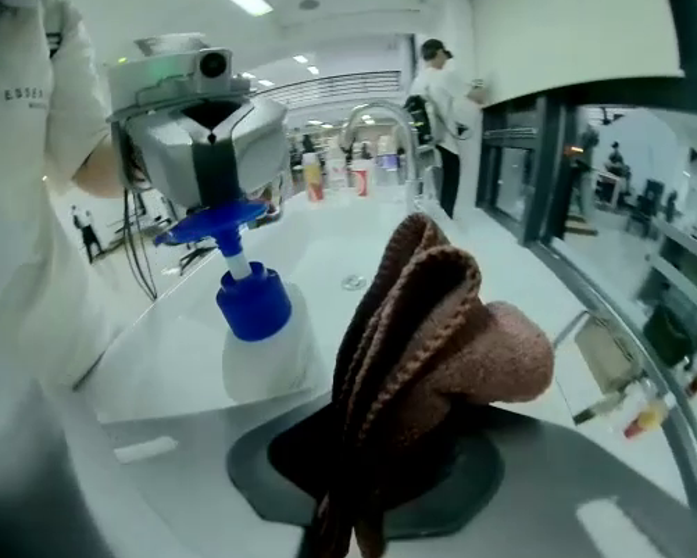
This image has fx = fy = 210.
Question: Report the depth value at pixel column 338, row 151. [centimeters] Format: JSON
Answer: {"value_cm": 71.3}

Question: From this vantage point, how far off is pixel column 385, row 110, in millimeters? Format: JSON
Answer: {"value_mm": 319}

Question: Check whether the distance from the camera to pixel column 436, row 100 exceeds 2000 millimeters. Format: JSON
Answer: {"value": false}

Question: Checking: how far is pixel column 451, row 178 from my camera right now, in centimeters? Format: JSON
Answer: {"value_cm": 134.9}

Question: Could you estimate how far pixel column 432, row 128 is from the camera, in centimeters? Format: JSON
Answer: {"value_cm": 120.1}

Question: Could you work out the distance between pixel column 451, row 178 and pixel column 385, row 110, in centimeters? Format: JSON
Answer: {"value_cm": 131.9}

